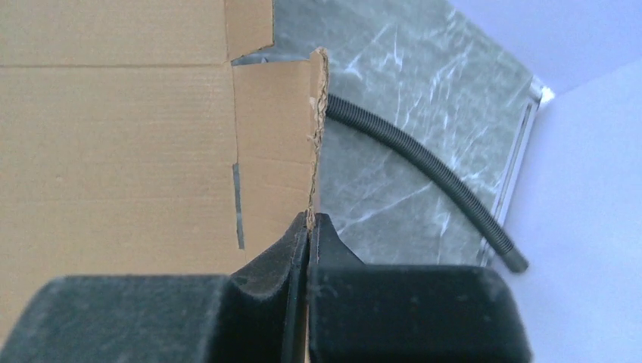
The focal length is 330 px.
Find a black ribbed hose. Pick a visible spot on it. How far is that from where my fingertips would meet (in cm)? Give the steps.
Where the fingertips would meet: pixel (314, 221), depth ≈ 14.9 cm
Black ribbed hose: pixel (344, 113), depth ≈ 36.0 cm
Ahead = object depth - fingertip depth = 36.0 - 14.9 = 21.1 cm
Right of the fingertips ≈ 2.4 cm
Down from the fingertips ≈ -9.2 cm
Distance = √(ahead² + right² + down²) = √(21.1² + 2.4² + (-9.2)²) = 23.1 cm
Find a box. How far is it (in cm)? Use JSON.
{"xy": [141, 124], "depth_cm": 20.9}
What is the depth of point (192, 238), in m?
0.224
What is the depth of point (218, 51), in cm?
20.0
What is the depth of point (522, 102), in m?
0.490
